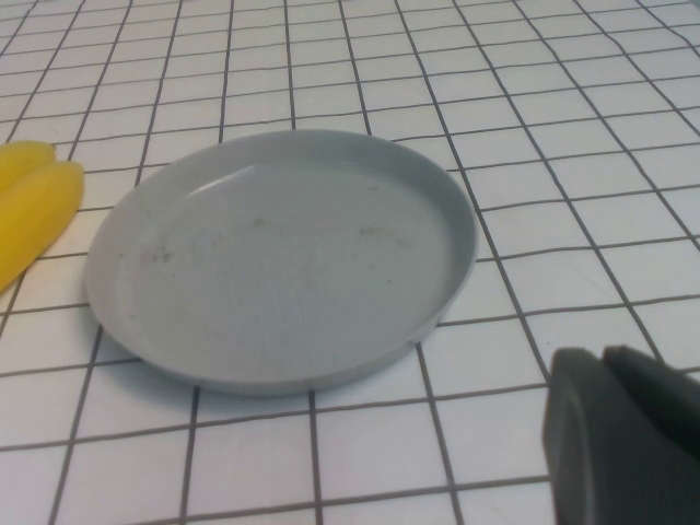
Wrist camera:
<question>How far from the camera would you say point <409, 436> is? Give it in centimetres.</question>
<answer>25.9 cm</answer>
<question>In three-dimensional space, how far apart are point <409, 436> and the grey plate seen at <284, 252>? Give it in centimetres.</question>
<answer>12.7 cm</answer>
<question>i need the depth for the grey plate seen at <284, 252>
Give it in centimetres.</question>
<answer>34.4 cm</answer>
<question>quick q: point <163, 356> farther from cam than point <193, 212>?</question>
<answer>no</answer>
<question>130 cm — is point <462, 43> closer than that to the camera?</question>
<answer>yes</answer>
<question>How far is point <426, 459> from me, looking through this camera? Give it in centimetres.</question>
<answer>25.0 cm</answer>
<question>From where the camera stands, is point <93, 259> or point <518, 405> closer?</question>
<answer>point <518, 405></answer>
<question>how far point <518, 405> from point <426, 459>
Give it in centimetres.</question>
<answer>4.5 cm</answer>
